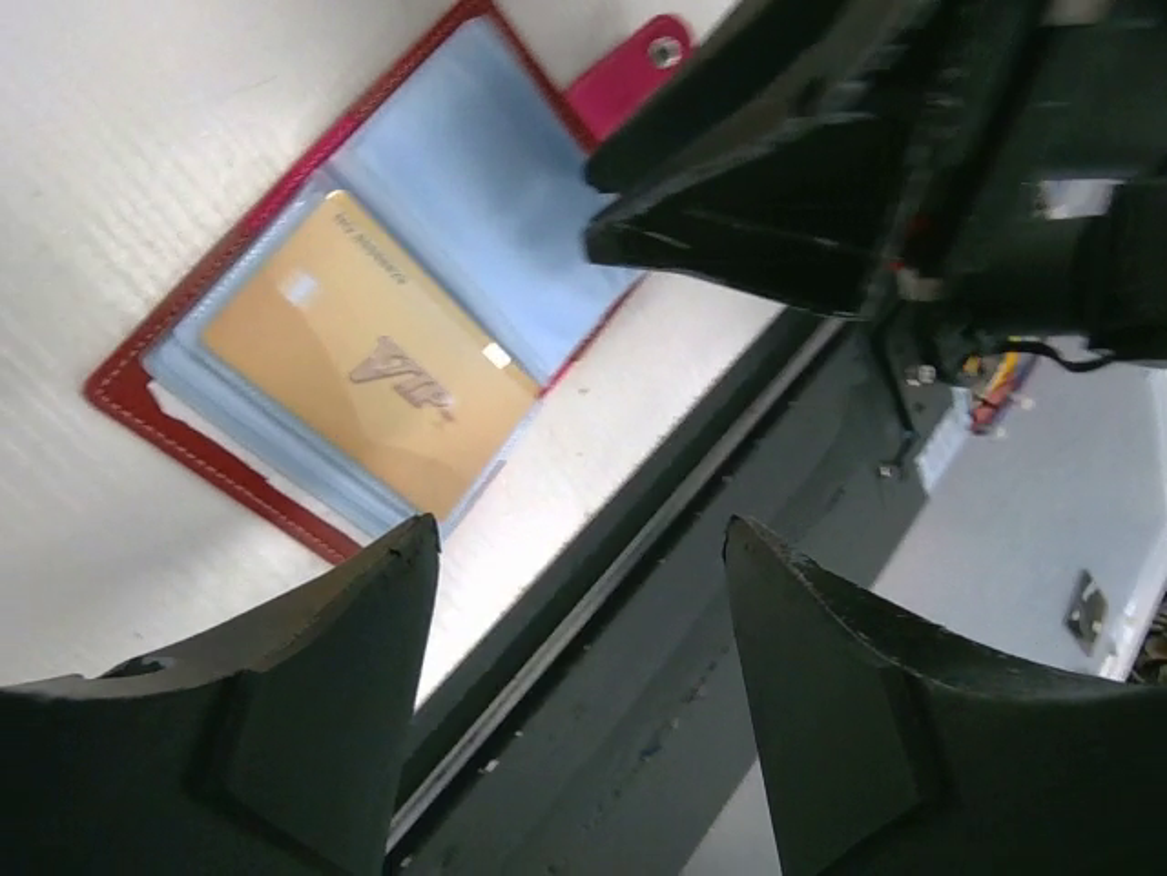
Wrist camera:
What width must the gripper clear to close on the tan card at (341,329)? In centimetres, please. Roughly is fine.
5 centimetres
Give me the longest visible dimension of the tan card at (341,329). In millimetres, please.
86 millimetres
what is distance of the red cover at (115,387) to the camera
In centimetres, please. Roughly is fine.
17 centimetres
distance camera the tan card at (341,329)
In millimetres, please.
196 millimetres
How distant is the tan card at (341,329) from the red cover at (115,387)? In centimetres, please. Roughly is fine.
6 centimetres
